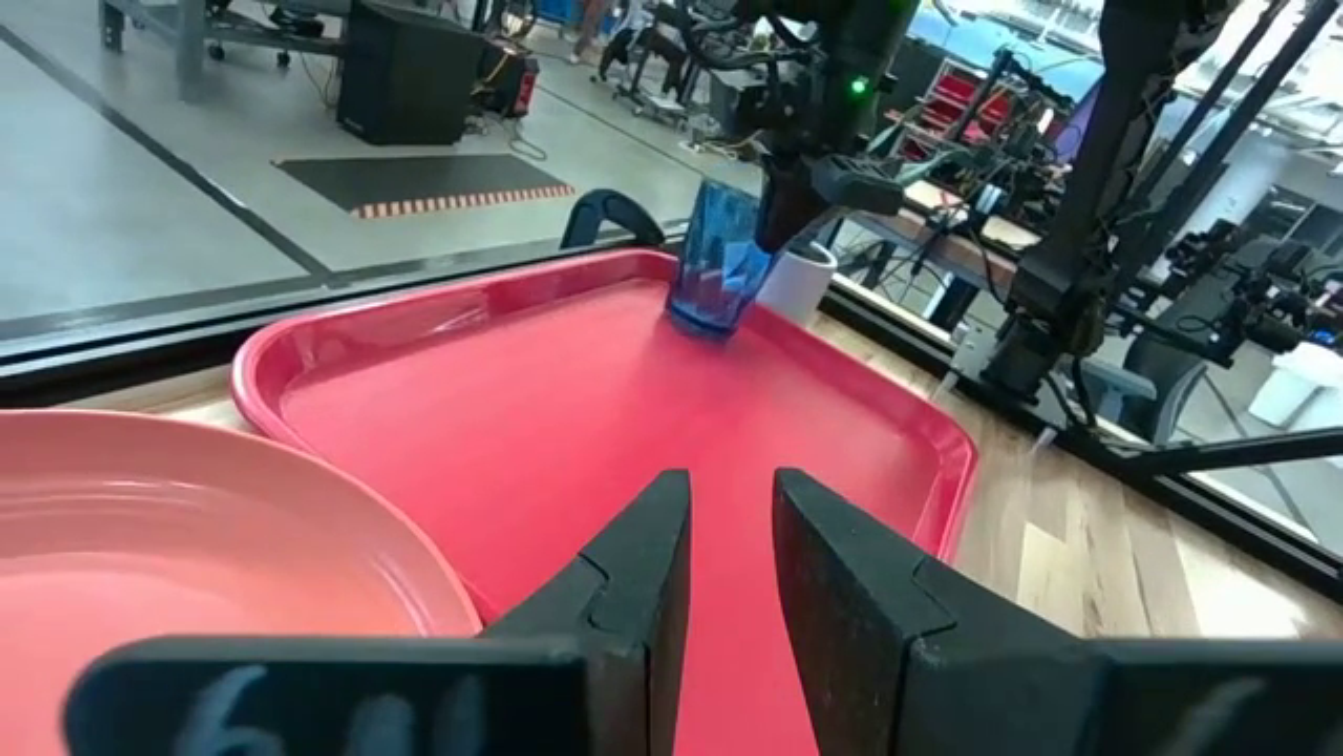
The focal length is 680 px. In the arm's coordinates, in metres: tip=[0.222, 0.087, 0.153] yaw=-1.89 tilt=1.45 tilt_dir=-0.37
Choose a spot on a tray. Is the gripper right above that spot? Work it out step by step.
Tray: at (500, 395)
Where the gripper would land: below the image
Offset right in the image ≈ -0.063 m
Offset up in the image ≈ 0.268 m
Image right, in the arm's axes = (cos(yaw), sin(yaw)) = (cos(-1.89), sin(-1.89)) = (-0.314, -0.949)
Image up, in the arm's axes = (-sin(yaw), cos(yaw)) = (0.949, -0.314)
Move = offset right · image right + offset up · image up = -0.063 · (-0.314, -0.949) + 0.268 · (0.949, -0.314) = (0.274, -0.024) m
New position = tip + move = (0.222, 0.087) + (0.274, -0.024) = (0.496, 0.063) m
Length of the move = √(0.274² + (-0.024)²) = 0.275 m
Lined up (within 0.02 m)? 0.275 ≥ 0.02, so no
